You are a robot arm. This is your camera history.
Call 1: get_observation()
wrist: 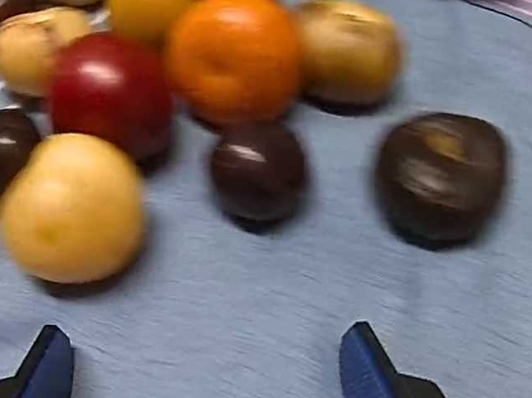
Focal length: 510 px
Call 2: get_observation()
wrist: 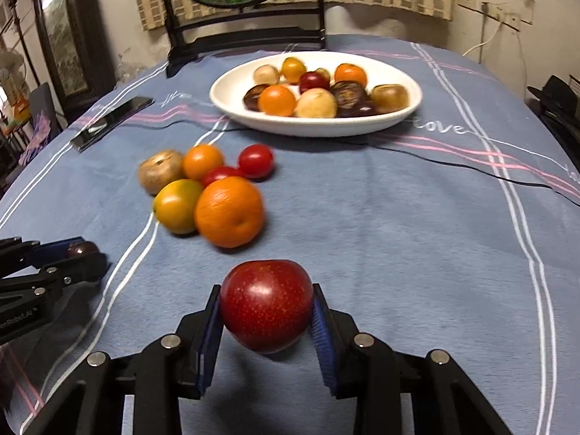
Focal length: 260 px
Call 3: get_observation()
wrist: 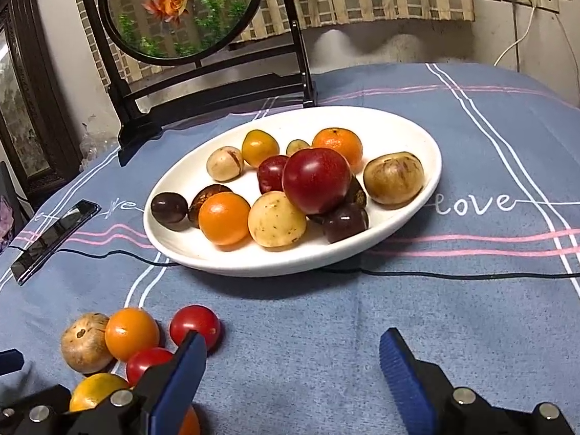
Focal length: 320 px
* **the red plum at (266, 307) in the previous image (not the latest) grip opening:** 3.8cm
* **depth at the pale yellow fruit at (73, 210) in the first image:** 11.7cm
